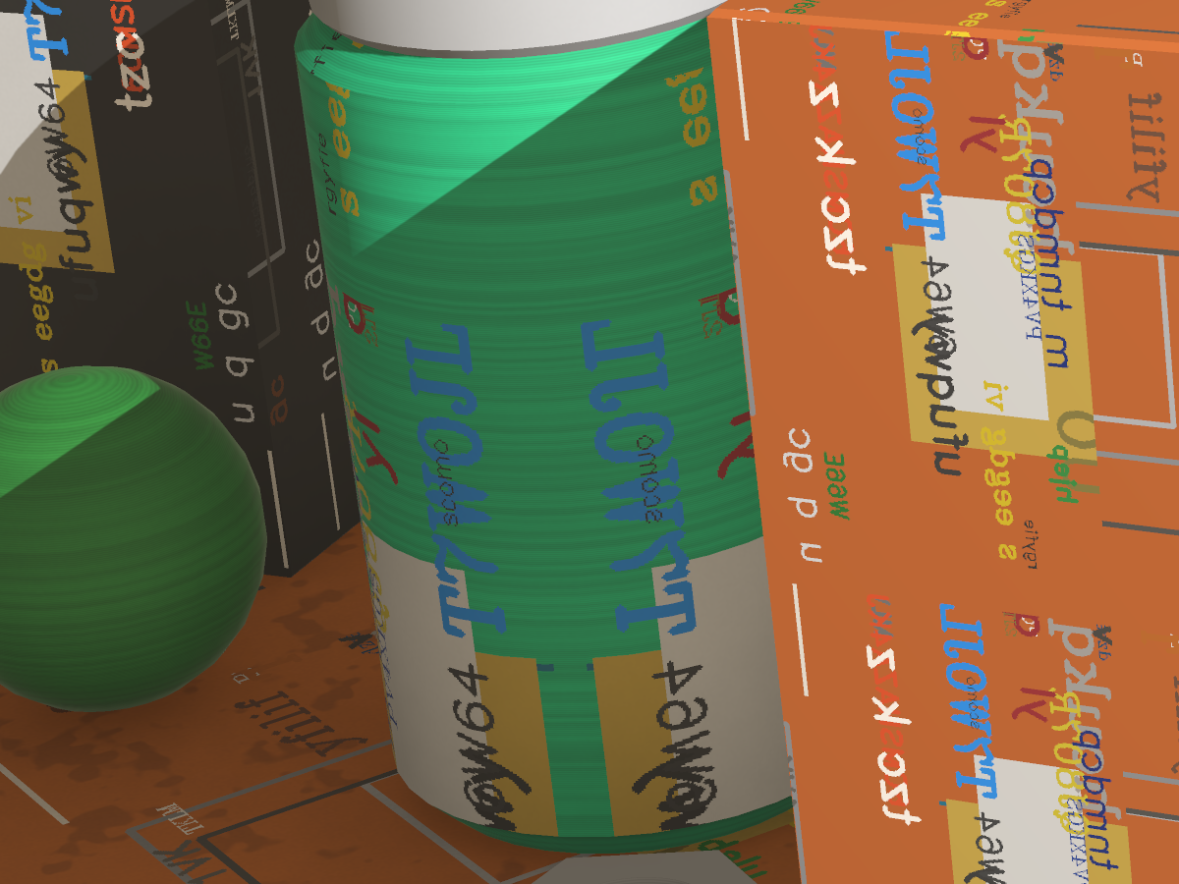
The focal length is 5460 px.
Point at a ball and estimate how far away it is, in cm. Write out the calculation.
Pixel: (120, 538)
Edges: (133, 370), (133, 706)
Size in pixels = 706 - 370 = 336 px
Real size ≈ 5.5 cm
Distance = focal length · real size / size in pixels = 5460 · 5.5 / 336 = 89.4 cm
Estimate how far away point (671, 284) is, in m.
0.793
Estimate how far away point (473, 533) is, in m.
0.811
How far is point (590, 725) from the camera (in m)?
0.818
